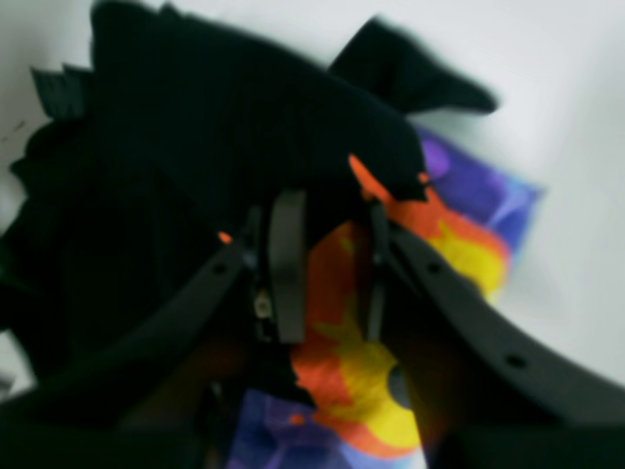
Query: Need to know the nearer one: point <413, 348> or point <566, 125>.
Result: point <413, 348>
Query: Would you say point <536, 335> or point <160, 341> is farther from the camera?
Result: point <536, 335>
Query: Can you tell how far point <573, 240> is from the camera, in centimeters?
Result: 14.6
Query: Please tell me the depth of point <583, 73> as seen from the camera. Use centimeters.
Result: 16.1
Query: What's the distance from my viewpoint to point <22, 128>, in centimeters?
Result: 28.5
Query: How far is point <22, 128> from point <160, 341>, in centimeters?
Result: 31.4
Query: Checking: how far is point <566, 125> from point <536, 335>, in centimeters?
Result: 9.6
Query: If I drew a straight line from point <573, 240> to point <583, 73>, how long would it be, in centimeters?
Result: 8.1
